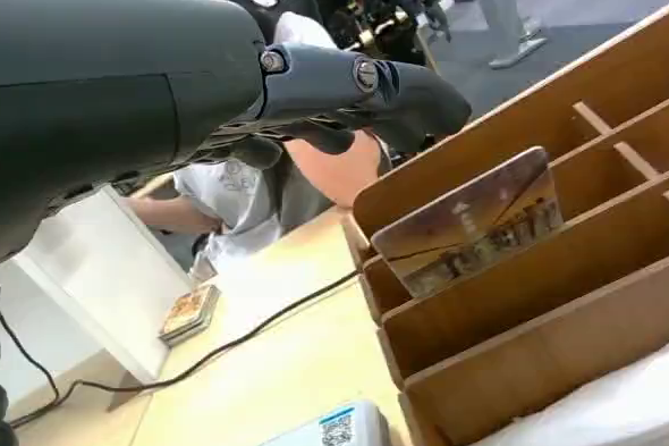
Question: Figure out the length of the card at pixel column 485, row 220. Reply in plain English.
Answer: Around 5.5 centimetres, longest side.

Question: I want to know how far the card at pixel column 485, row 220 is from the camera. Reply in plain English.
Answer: 15.3 centimetres, roughly.

